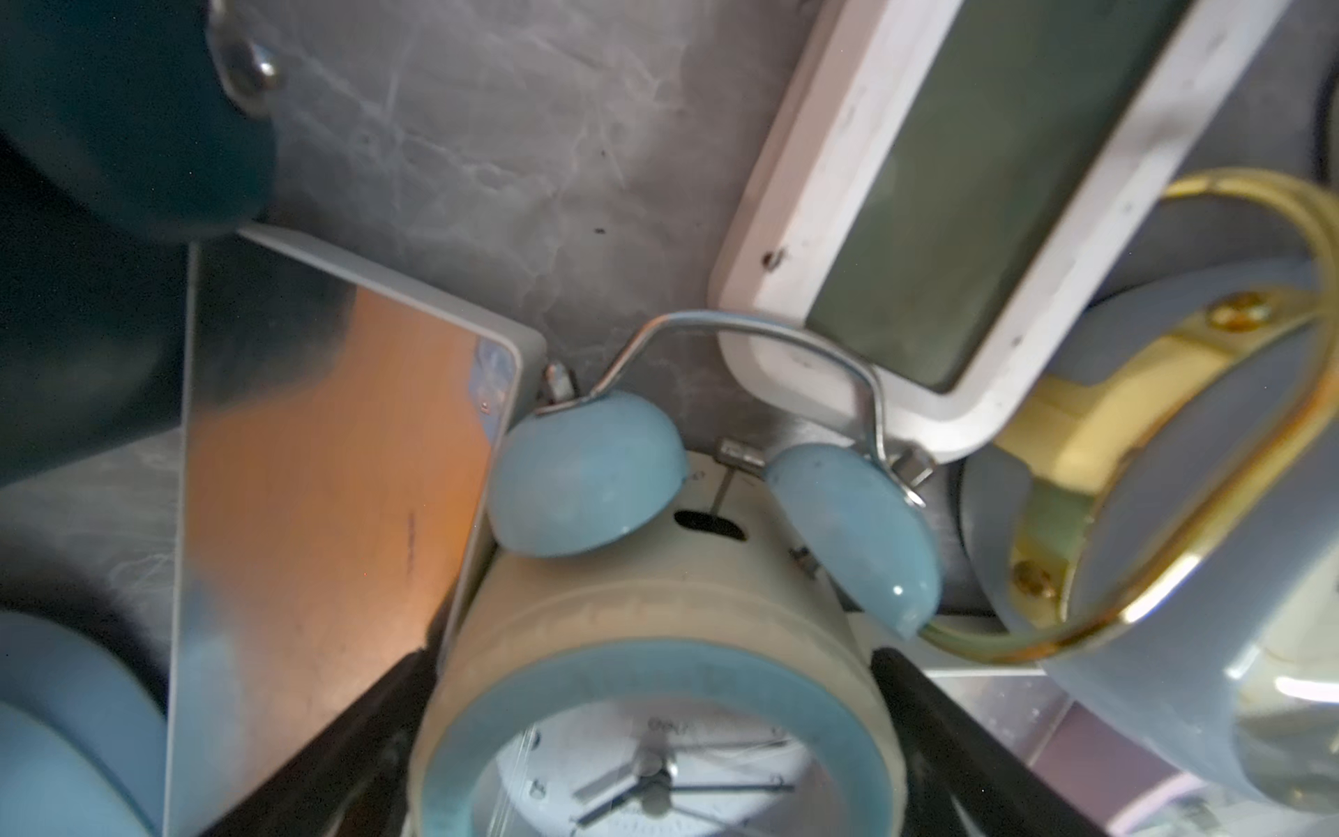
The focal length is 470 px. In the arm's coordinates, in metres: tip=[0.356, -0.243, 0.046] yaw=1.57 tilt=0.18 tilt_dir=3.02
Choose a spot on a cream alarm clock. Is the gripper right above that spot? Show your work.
Cream alarm clock: pixel (652, 651)
Where the gripper would land: (657, 676)
Offset right in the picture ~ -0.001 m
Offset up in the picture ~ 0.029 m
Picture right, in the arm's axes = (cos(yaw), sin(yaw)) = (cos(1.57), sin(1.57)) = (0.001, 1.000)
Picture up, in the arm's axes = (-sin(yaw), cos(yaw)) = (-1.000, 0.001)
Move = offset right * picture right + offset up * picture up = -0.001 * (0.001, 1.000) + 0.029 * (-1.000, 0.001) = (-0.029, -0.001) m
New position = tip + move = (0.356, -0.243) + (-0.029, -0.001) = (0.327, -0.244) m
Length of the move = sqrt((-0.029)**2 + (-0.001)**2) = 0.029 m
Lined up (within 0.02 m)? 0.029 >= 0.02, so no
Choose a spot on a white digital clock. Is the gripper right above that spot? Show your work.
White digital clock: pixel (941, 216)
Where the gripper would land: (657, 676)
Offset right in the picture ~ 0.043 m
Offset up in the picture ~ 0.081 m
Picture right, in the arm's axes = (cos(yaw), sin(yaw)) = (cos(1.57), sin(1.57)) = (0.001, 1.000)
Picture up, in the arm's axes = (-sin(yaw), cos(yaw)) = (-1.000, 0.001)
Move = offset right * picture right + offset up * picture up = 0.043 * (0.001, 1.000) + 0.081 * (-1.000, 0.001) = (-0.081, 0.043) m
New position = tip + move = (0.356, -0.243) + (-0.081, 0.043) = (0.275, -0.200) m
Length of the move = sqrt((-0.081)**2 + 0.043**2) = 0.092 m
Lined up (within 0.02 m)? 0.092 >= 0.02, so no
